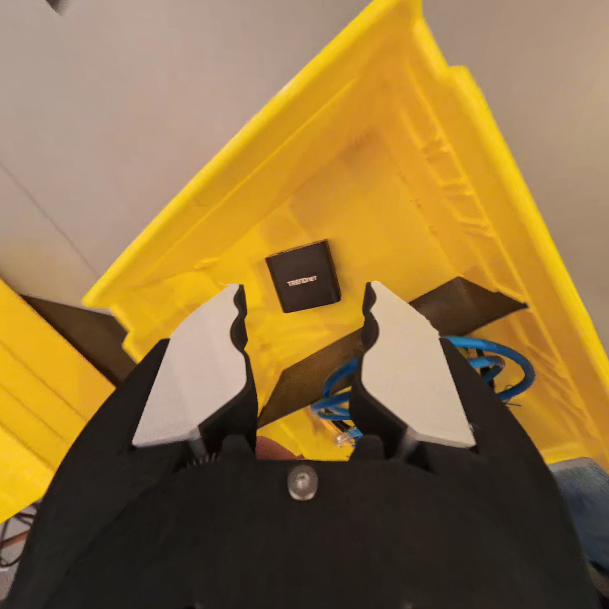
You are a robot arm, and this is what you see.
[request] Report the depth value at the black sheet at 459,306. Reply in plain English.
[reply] 169 mm from the camera.
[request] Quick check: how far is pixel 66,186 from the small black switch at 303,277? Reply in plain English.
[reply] They're about 247 mm apart.
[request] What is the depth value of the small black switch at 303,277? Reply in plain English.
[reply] 207 mm from the camera.
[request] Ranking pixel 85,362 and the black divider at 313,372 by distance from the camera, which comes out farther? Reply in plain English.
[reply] Pixel 85,362 is further away.
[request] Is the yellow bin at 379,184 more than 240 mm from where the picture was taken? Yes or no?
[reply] no
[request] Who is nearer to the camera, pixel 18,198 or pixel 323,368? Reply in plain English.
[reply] It looks like pixel 323,368 is nearer.
